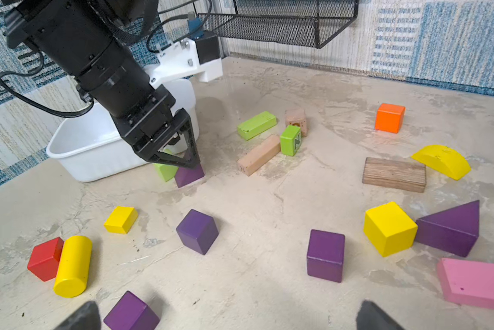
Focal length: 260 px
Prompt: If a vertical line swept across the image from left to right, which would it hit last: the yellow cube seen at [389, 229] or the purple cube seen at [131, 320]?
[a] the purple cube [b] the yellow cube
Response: b

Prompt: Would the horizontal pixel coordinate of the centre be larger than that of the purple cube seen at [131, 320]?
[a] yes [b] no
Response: a

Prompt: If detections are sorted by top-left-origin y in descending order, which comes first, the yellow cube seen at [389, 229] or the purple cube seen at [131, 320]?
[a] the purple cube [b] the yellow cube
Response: a

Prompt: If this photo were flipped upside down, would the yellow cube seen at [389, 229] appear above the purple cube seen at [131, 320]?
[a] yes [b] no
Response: b

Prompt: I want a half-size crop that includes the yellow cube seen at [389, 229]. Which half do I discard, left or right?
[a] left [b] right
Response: a

